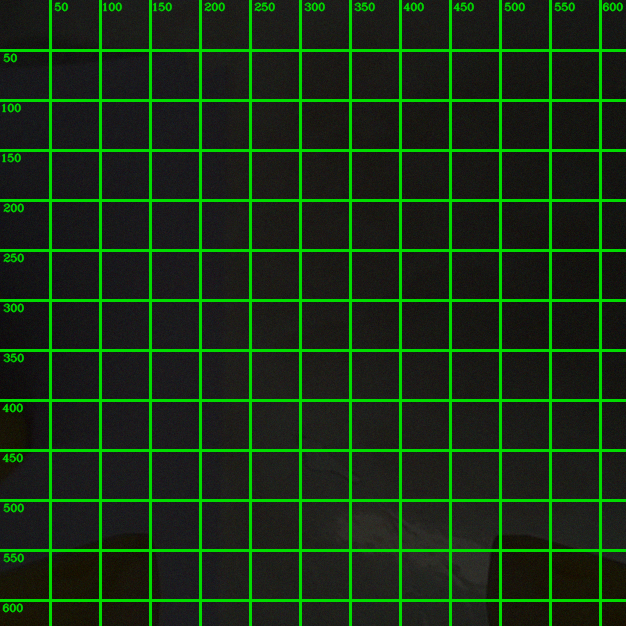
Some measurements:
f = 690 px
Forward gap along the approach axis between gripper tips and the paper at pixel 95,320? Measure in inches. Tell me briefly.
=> The paper at pixel 95,320: 4.2 inches.
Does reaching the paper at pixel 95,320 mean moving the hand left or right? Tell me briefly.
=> Pretty sure it's left.
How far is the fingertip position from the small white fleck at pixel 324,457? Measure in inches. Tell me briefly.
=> I estimate 2.3 inches.
